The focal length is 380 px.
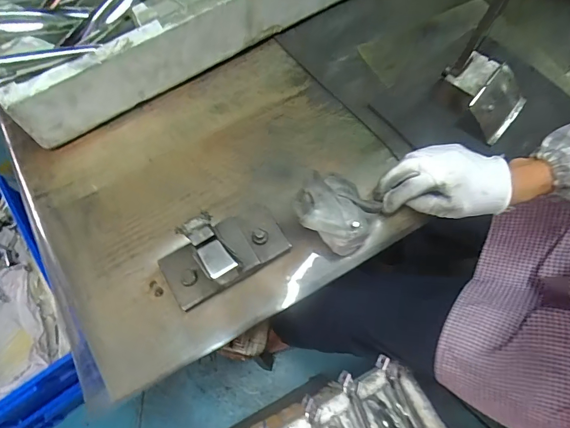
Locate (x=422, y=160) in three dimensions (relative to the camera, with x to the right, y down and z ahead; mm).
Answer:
(148, -57, 422)

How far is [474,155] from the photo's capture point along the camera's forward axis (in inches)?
17.38

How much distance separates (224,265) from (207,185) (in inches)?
5.75

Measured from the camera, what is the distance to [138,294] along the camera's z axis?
1.338ft

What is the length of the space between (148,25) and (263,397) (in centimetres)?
100.7

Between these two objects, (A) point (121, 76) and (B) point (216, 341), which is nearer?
(B) point (216, 341)

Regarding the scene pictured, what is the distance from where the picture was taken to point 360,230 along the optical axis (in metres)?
0.385

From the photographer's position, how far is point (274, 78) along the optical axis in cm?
54.3

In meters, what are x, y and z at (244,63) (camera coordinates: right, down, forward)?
(-0.057, -0.211, 0.537)

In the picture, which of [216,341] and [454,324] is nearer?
[216,341]

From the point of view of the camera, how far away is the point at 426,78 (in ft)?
1.722

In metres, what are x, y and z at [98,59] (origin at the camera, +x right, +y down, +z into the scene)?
(-0.208, -0.172, 0.419)

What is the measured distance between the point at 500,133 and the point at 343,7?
0.296 m

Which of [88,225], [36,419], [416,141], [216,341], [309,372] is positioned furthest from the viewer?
[309,372]

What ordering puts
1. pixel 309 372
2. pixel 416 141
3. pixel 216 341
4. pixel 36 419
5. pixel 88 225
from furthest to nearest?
pixel 309 372 → pixel 36 419 → pixel 416 141 → pixel 88 225 → pixel 216 341

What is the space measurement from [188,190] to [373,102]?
10.32 inches

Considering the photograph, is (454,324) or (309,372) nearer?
(454,324)

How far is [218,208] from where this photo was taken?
0.447 metres

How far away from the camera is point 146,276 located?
413 mm

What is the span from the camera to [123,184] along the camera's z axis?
46.4 centimetres

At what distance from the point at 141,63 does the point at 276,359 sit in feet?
3.049

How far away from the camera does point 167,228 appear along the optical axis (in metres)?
0.431

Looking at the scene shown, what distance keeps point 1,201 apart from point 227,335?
0.863 metres
